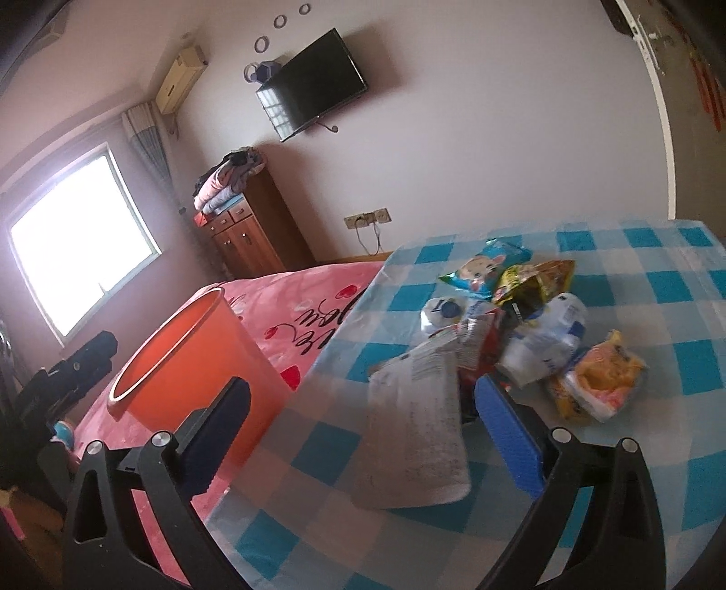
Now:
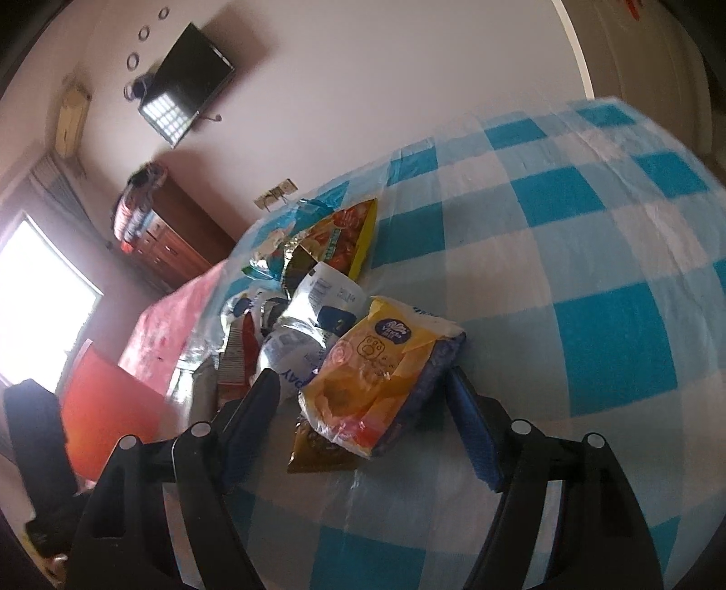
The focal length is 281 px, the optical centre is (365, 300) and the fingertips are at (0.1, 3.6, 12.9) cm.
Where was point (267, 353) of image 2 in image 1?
[528, 345]
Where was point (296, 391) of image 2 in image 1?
[550, 374]
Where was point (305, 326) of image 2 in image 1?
[557, 332]
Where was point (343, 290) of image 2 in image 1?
[584, 315]
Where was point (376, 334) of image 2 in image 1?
[616, 351]
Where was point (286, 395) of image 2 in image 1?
[541, 376]
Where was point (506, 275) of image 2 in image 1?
[654, 330]
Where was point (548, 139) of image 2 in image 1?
[663, 248]
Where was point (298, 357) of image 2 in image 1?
[556, 351]
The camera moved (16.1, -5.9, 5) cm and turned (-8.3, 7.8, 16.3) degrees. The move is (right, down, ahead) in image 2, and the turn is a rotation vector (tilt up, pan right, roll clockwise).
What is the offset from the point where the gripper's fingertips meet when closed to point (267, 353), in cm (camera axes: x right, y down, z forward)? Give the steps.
In image 1: (528, 345)
Lens distortion: too large to triangulate
Depth ~ 16.1 cm
Right of the camera ~ -6.0 cm
Down from the camera ~ 3.2 cm
Offset = (right, down, depth) - fingertips = (-6.0, 3.2, 16.1) - (0.1, 3.6, 12.9) = (-6.1, -0.4, 3.2) cm
Between the fingers? no
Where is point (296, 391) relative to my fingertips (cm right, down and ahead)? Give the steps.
In image 1: (550, 374)
Lens distortion: too large to triangulate
Depth ~ 15.2 cm
Right of the camera ~ -4.0 cm
Down from the camera ~ 5.3 cm
Offset = (right, down, depth) - fingertips = (-4.0, 5.3, 15.2) - (0.1, 3.6, 12.9) = (-4.1, 1.7, 2.3) cm
Between the fingers? no
